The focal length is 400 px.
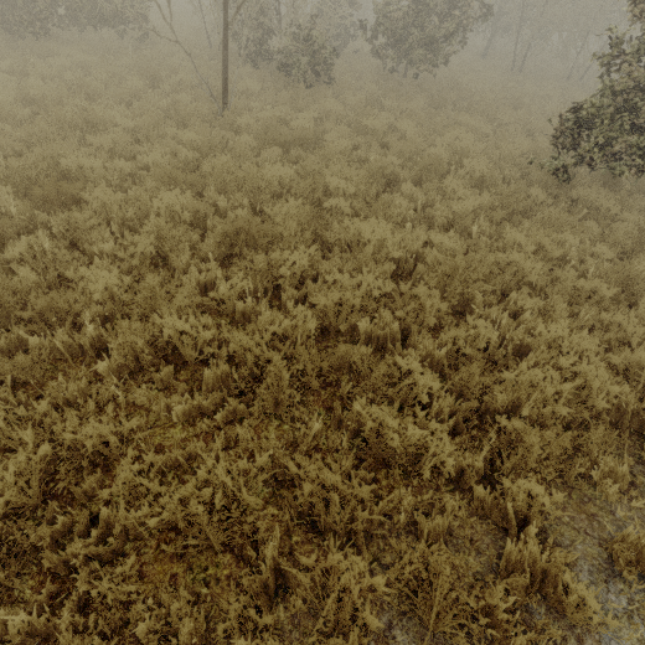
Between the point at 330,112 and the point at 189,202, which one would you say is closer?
the point at 189,202

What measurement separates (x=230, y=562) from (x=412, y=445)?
1.63 meters

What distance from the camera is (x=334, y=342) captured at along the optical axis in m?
4.72

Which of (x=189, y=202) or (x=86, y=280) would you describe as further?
(x=189, y=202)

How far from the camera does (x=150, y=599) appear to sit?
2627 millimetres

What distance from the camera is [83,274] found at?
442 cm

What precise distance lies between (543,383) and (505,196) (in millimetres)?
4595

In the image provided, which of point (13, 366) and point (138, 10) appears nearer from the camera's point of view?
point (13, 366)

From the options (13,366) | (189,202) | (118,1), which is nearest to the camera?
(13,366)

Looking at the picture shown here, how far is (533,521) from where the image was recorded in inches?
121

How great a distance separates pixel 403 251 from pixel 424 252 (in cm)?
51

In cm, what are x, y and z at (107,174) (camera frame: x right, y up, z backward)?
(-351, 243, -630)

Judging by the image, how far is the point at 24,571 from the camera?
2772mm

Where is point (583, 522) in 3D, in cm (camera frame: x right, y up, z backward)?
(214, -163, -338)

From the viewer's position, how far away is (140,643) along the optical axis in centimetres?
257

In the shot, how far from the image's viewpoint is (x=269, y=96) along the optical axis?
11.3 meters

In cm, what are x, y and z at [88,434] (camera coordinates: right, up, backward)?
(-176, -83, -301)

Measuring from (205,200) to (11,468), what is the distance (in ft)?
15.3

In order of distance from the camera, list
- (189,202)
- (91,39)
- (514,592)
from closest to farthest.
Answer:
(514,592), (189,202), (91,39)

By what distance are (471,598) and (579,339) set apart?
330cm

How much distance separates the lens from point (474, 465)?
3.57m

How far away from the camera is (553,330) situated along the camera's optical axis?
4510 mm

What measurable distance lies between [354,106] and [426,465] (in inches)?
427
